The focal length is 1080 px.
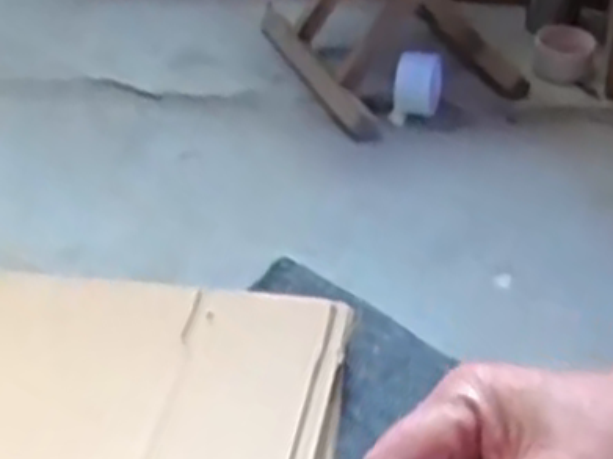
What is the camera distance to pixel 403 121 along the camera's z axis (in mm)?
1377

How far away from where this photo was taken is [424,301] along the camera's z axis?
3.566ft

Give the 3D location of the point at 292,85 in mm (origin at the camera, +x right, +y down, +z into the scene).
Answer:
(-19, -192, 1427)

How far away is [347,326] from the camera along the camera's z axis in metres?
0.980

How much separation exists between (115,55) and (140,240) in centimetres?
43.1

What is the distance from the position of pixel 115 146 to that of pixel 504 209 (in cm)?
48.0

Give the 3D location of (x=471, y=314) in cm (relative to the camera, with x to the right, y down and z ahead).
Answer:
(16.6, 8.5, 108.4)

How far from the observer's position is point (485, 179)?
49.74 inches

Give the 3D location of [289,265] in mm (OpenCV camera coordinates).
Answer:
(-17, 36, 1118)

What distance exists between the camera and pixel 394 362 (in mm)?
1015

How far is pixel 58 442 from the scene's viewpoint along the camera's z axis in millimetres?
920

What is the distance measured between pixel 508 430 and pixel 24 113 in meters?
1.132

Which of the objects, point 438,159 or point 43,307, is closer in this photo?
point 43,307

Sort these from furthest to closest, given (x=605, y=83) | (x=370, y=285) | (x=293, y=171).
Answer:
(x=605, y=83) > (x=293, y=171) > (x=370, y=285)

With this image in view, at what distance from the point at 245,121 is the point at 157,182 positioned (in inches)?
6.42

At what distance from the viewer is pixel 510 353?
1.053m

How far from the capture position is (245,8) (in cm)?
166.8

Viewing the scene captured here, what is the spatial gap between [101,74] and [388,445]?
3.896ft

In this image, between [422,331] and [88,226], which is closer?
[422,331]

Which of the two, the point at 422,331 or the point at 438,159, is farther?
the point at 438,159

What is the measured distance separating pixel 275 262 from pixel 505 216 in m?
0.271

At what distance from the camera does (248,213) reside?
120.6cm

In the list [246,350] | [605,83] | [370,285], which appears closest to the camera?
[246,350]
